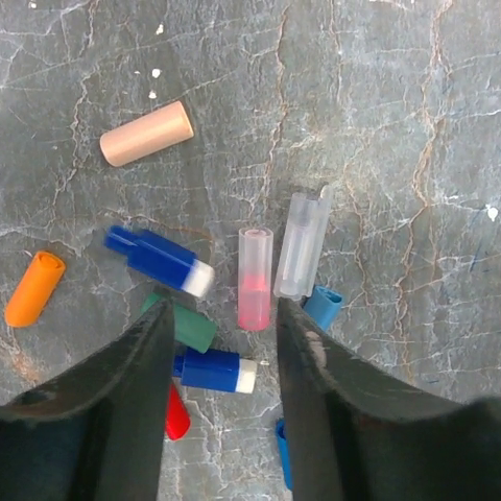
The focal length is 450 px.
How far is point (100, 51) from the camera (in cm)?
15.1
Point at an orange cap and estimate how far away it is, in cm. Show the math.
Position in the image: (46, 268)
Opposite edges: (14, 326), (53, 255)
Size in pixels = sqrt((53 - 14)^2 + (326 - 255)^2) = 81 px
Physical size: about 3.2 cm
Depth = focal length * physical size / size in pixels = 450 * 3.2 / 81 = 17.8 cm
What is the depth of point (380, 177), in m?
0.16
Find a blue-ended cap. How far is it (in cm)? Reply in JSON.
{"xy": [323, 305], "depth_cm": 17.3}
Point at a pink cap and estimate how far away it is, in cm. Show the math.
Position in the image: (255, 237)
Opposite edges: (254, 330), (256, 228)
Size in pixels = sqrt((256 - 254)^2 + (330 - 228)^2) = 102 px
Physical size: about 4.1 cm
Depth = focal length * physical size / size in pixels = 450 * 4.1 / 102 = 18.1 cm
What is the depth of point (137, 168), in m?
0.16
